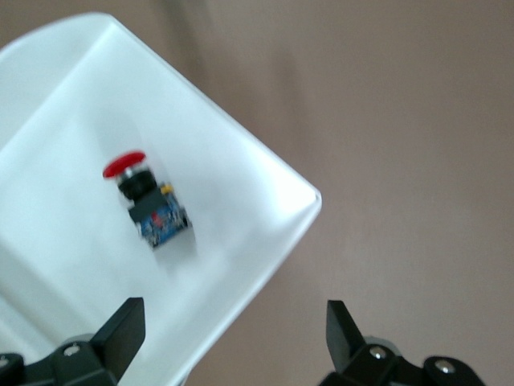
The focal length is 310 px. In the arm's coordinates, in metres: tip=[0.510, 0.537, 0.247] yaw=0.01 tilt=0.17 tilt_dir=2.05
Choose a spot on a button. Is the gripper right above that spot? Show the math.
Button: at (146, 202)
Spot straight below the gripper: (254, 270)
Gap right in the picture ~ -0.086 m
Gap up in the picture ~ 0.057 m
Picture right, in the arm's axes = (cos(yaw), sin(yaw)) = (cos(0.01), sin(0.01)) = (1.000, 0.010)
Picture up, in the arm's axes = (-sin(yaw), cos(yaw)) = (-0.010, 1.000)
Move = gap right * picture right + gap up * picture up = -0.086 * (1.000, 0.010) + 0.057 * (-0.010, 1.000) = (-0.087, 0.056) m
Target = tip + move = (0.510, 0.537) + (-0.087, 0.056) = (0.423, 0.593) m
Length of the move = sqrt((-0.087)**2 + 0.056**2) = 0.103 m
Lined up (within 0.02 m)? 0.103 >= 0.02, so no
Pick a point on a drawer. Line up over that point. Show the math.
Drawer: at (72, 105)
Spot straight below the gripper: (254, 270)
Gap right in the picture ~ -0.169 m
Gap up in the picture ~ 0.148 m
Picture right, in the arm's axes = (cos(yaw), sin(yaw)) = (cos(0.01), sin(0.01)) = (1.000, 0.010)
Picture up, in the arm's axes = (-sin(yaw), cos(yaw)) = (-0.010, 1.000)
Move = gap right * picture right + gap up * picture up = -0.169 * (1.000, 0.010) + 0.148 * (-0.010, 1.000) = (-0.170, 0.146) m
Target = tip + move = (0.510, 0.537) + (-0.170, 0.146) = (0.340, 0.683) m
Length of the move = sqrt((-0.170)**2 + 0.146**2) = 0.224 m
Lined up to begin with (within 0.02 m)? 0.224 >= 0.02, so no
